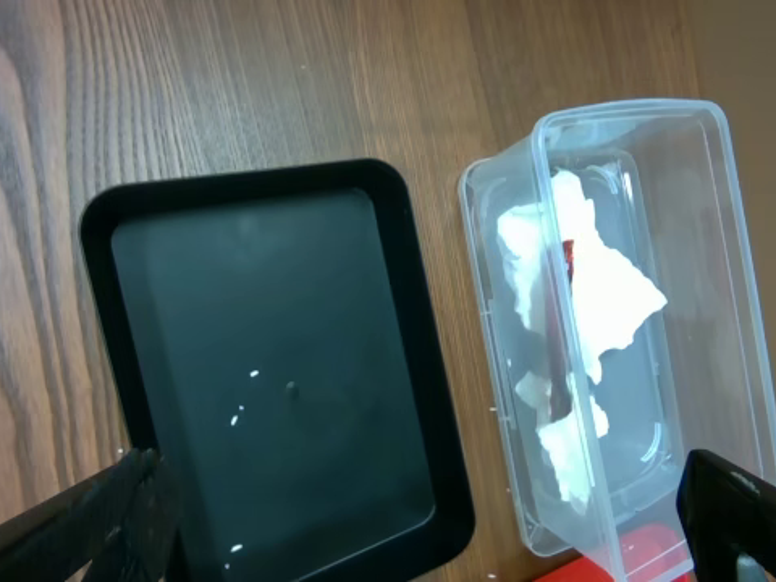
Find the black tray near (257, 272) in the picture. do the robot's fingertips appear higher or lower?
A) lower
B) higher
A
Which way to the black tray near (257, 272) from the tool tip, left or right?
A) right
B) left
B
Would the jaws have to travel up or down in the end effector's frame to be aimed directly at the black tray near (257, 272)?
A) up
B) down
B
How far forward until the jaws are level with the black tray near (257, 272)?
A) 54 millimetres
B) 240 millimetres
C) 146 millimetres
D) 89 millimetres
B
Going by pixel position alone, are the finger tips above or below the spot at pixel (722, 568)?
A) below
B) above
B
